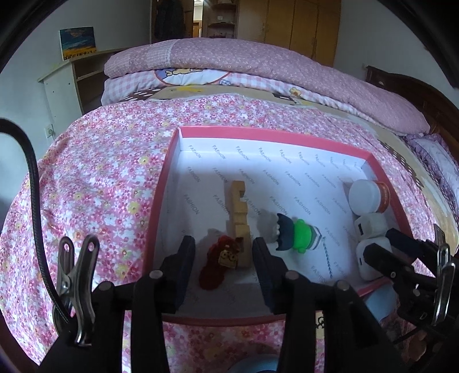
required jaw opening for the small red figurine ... 18 mm
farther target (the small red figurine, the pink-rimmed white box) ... The pink-rimmed white box
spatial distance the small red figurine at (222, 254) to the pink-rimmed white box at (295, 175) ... 126 mm
